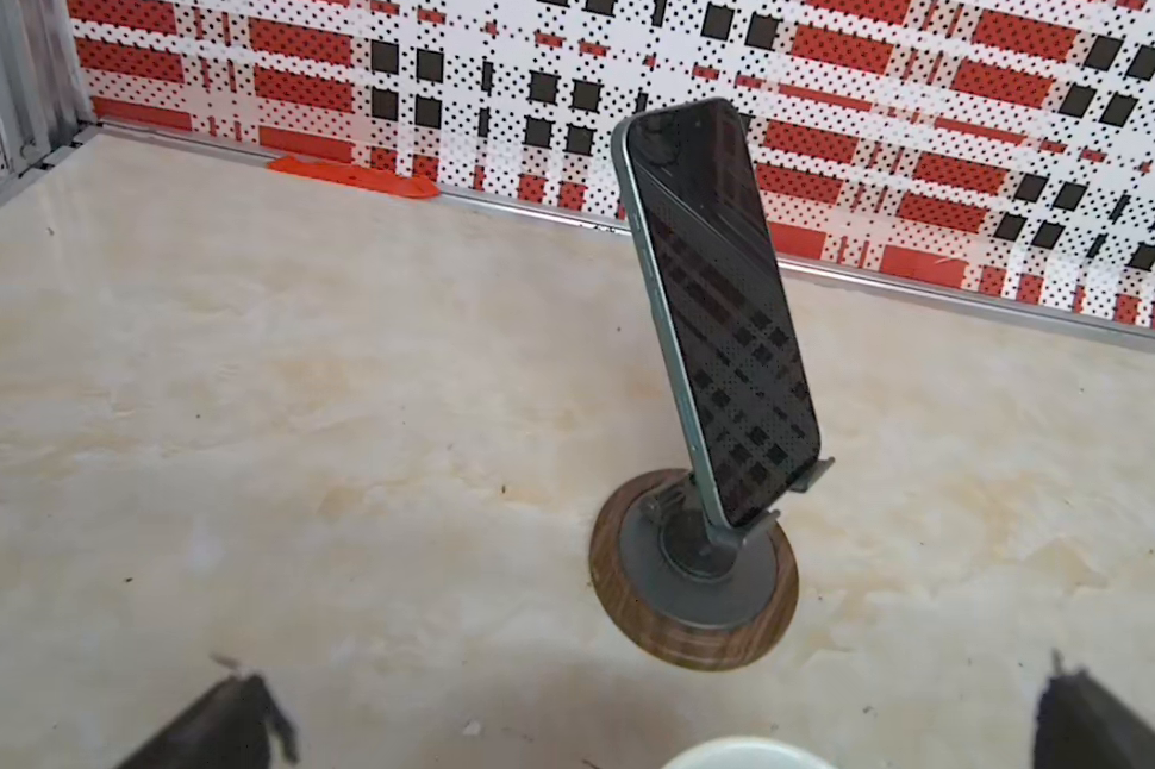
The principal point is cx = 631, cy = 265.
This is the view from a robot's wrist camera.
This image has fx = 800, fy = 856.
Suppose the camera sits at the origin with axes x right, y down, z forward. Where, in cm, is the dark phone? Answer: 1.2, -4.1, 29.5
